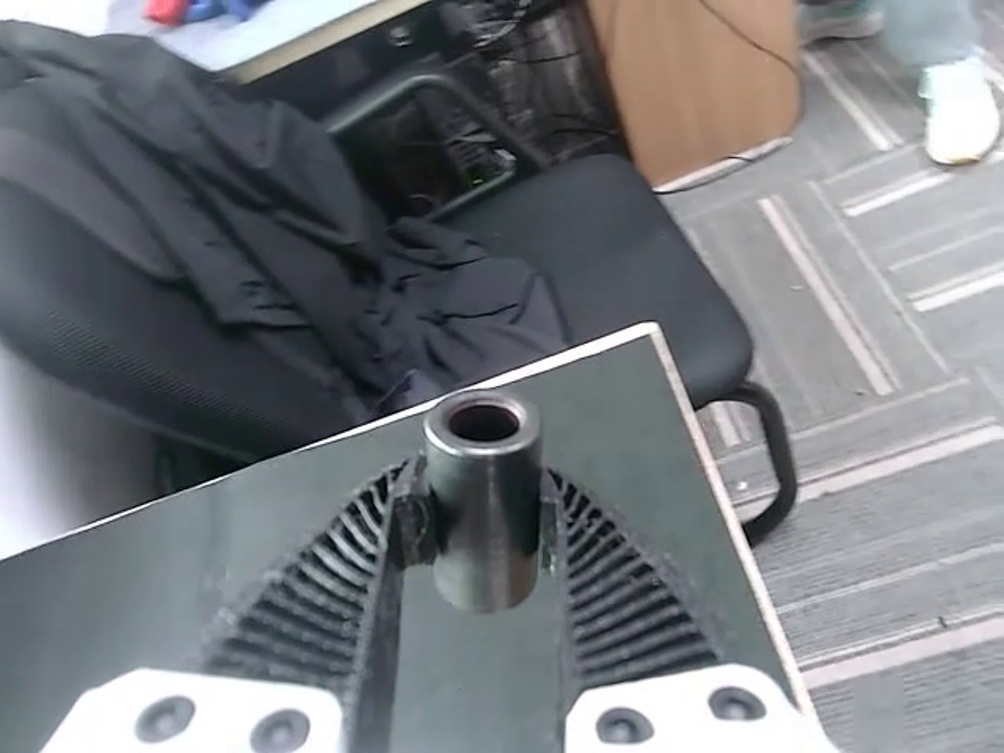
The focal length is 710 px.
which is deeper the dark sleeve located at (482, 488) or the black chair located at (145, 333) The farther one is the black chair.
